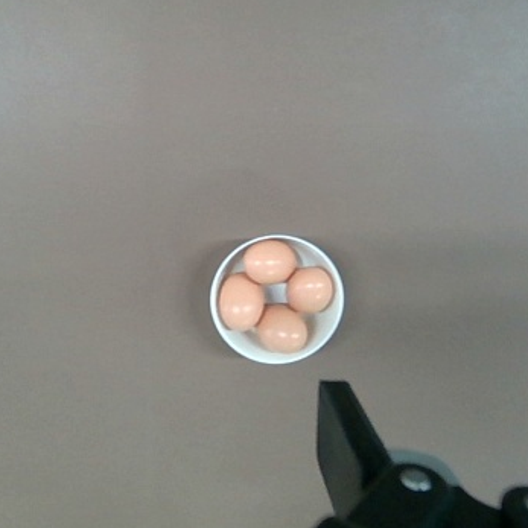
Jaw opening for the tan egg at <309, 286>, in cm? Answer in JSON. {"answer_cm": 4.2}
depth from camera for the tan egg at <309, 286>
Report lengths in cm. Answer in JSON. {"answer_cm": 52.5}
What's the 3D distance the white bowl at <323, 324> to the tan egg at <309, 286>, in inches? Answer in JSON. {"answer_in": 1.7}
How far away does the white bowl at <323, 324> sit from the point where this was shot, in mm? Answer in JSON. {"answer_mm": 540}
